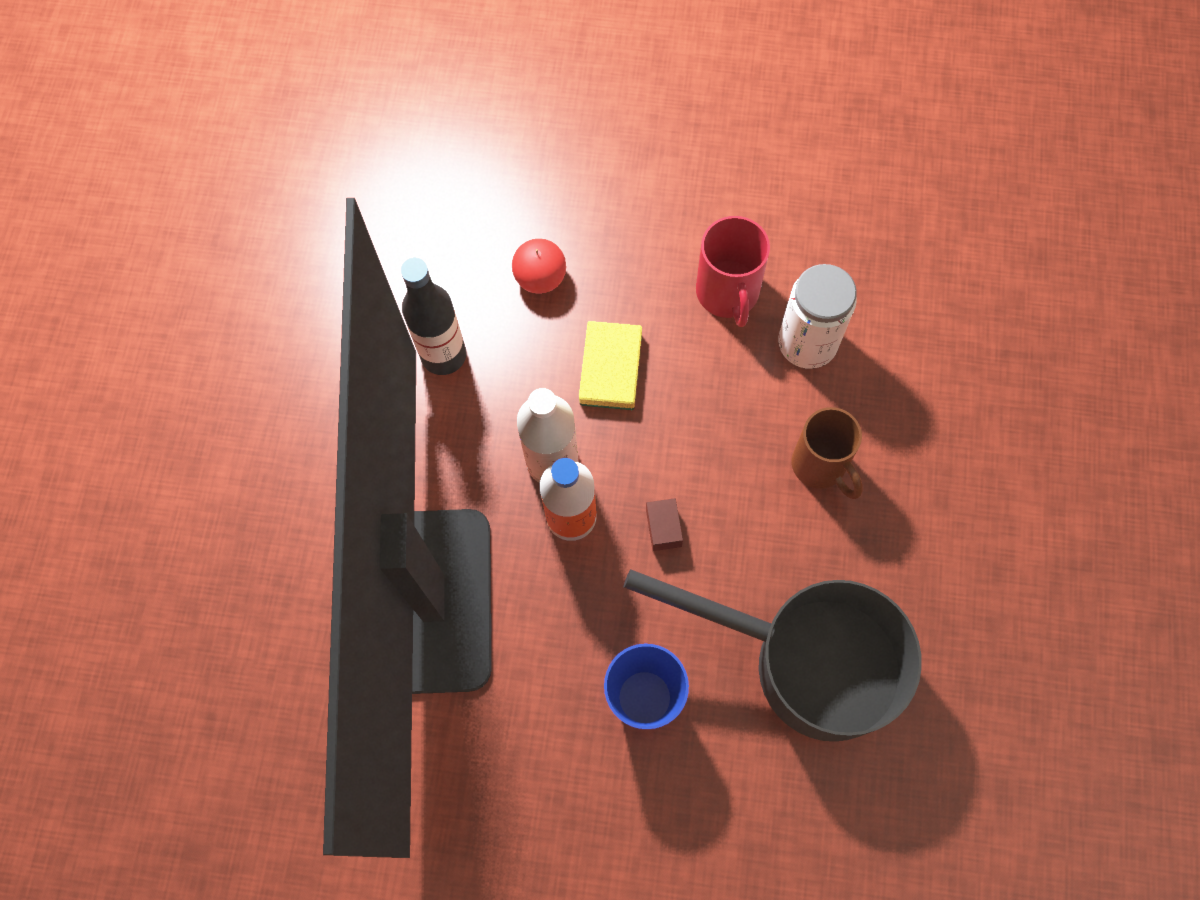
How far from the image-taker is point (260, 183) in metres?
1.630

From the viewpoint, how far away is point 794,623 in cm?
141.8

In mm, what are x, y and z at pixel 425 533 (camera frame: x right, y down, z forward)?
(-211, 101, 1455)

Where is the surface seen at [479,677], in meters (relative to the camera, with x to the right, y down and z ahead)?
(-0.140, 0.265, 1.397)

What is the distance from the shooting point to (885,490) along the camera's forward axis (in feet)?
4.834

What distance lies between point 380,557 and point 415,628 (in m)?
0.271

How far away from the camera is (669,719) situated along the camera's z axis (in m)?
1.290

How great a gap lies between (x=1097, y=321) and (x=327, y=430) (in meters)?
0.992

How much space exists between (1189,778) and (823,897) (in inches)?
17.25

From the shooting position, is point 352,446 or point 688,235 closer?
point 352,446

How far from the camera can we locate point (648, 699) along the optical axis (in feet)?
4.565

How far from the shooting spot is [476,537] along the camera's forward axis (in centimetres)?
145.2

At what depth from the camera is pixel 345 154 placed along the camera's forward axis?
1.643 m

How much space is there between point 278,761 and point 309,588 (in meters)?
0.203

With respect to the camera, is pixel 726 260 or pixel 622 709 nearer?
pixel 622 709

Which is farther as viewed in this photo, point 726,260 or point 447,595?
point 726,260

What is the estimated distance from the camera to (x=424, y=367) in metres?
1.537
